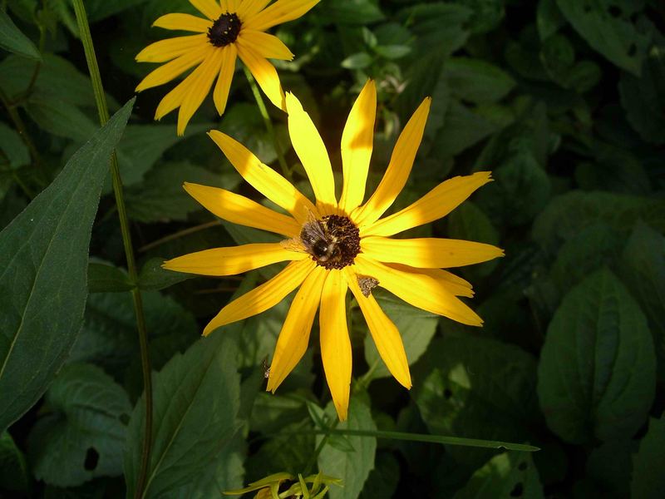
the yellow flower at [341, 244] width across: 0.074 m
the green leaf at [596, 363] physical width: 0.034 m
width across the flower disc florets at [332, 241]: 0.014 m
